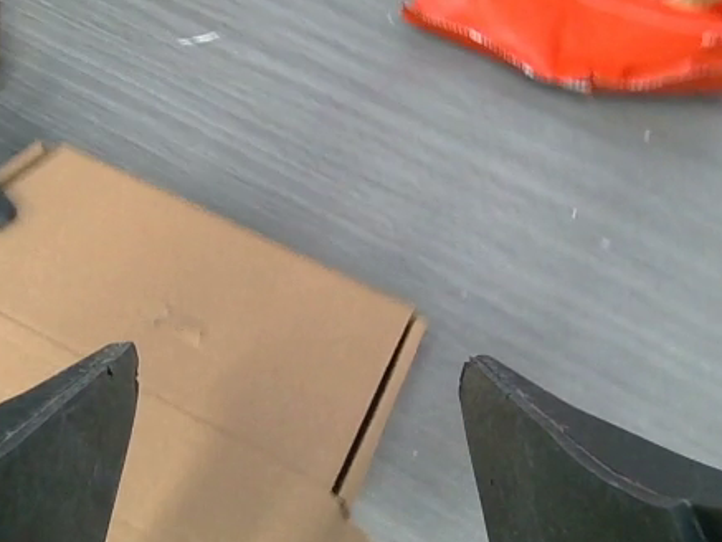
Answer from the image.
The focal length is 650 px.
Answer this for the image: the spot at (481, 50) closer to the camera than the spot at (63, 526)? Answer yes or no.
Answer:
no
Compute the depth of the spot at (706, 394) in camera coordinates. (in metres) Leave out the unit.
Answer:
0.311
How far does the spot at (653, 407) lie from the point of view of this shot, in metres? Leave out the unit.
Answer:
0.311
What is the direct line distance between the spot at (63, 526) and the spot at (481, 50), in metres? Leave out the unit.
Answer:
0.326
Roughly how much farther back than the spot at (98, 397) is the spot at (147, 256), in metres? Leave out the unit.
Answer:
0.123
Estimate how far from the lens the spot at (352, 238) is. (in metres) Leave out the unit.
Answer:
0.341
